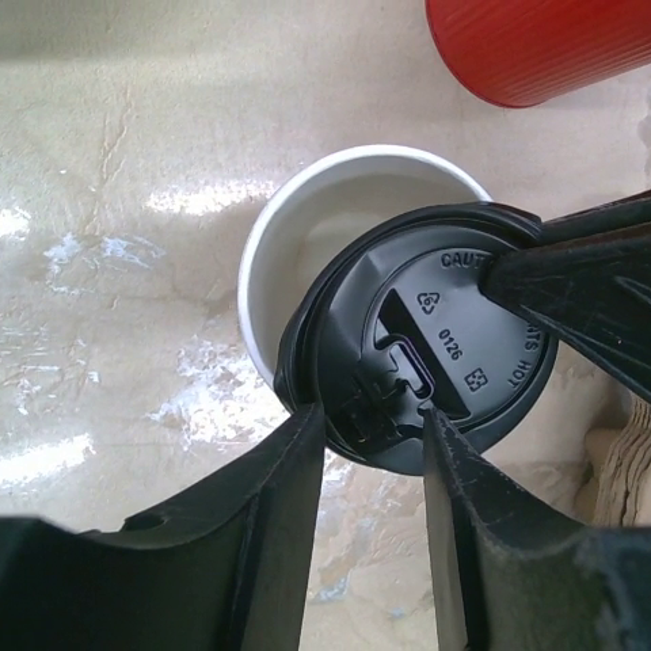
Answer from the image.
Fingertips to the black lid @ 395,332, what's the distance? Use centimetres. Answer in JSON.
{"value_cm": 2.5}

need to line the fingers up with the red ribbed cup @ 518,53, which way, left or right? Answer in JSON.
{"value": "right"}

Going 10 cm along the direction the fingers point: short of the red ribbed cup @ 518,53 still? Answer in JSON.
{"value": true}

